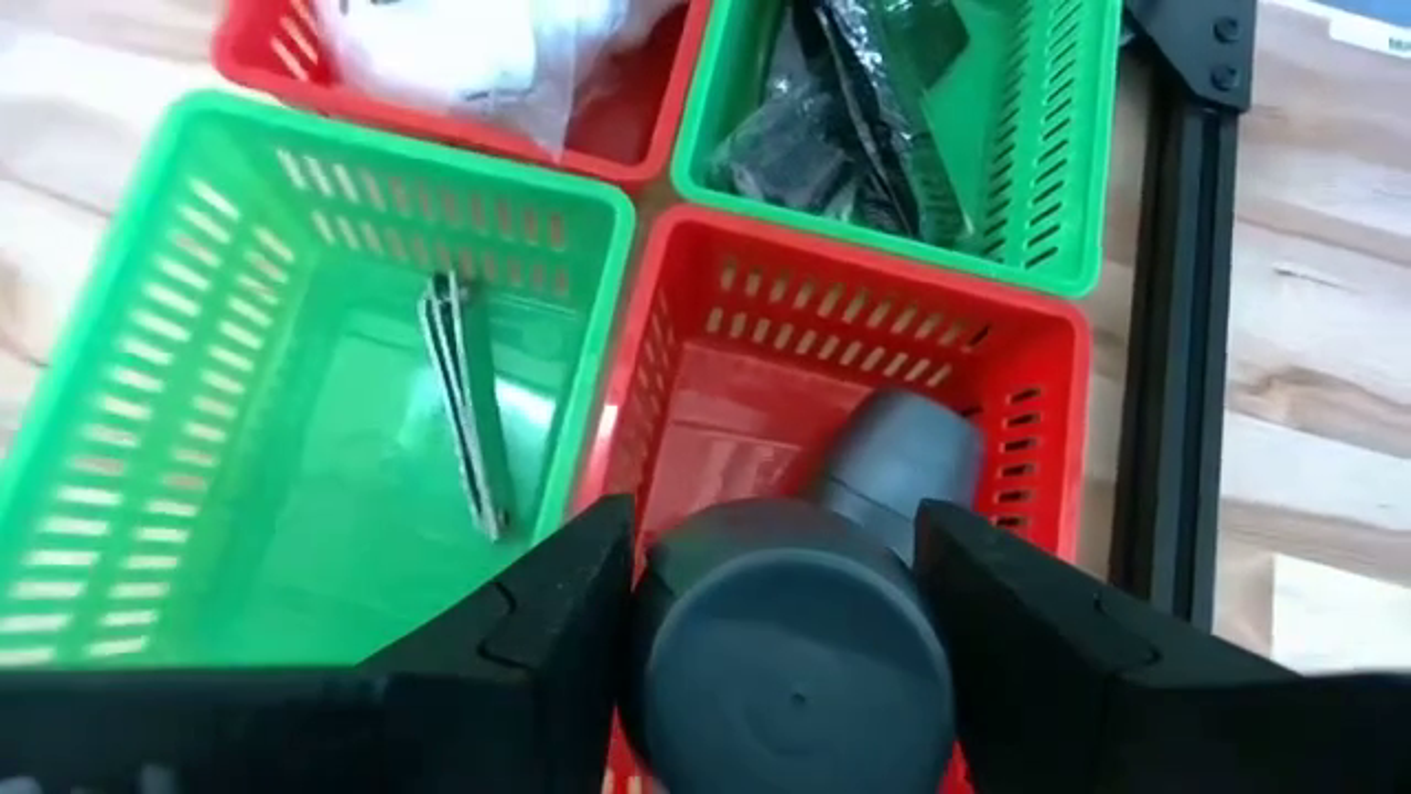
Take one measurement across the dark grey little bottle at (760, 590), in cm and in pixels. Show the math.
Real size ≈ 3.2 cm
Endpoints: (643, 580), (926, 606)
Size in pixels = √((926 − 643)² + (606 − 580)²) = 284 px
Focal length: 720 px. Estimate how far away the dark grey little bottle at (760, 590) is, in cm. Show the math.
Depth = focal length × real size ÷ size in pixels = 720 × 3.2 ÷ 284 = 8.1 cm
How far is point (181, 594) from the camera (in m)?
0.193
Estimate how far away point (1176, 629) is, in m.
0.066
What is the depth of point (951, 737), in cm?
7.4
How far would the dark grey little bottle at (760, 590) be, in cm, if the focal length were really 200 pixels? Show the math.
Depth = focal length × real size ÷ size in pixels = 200 × 3.2 ÷ 284 = 2.3 cm
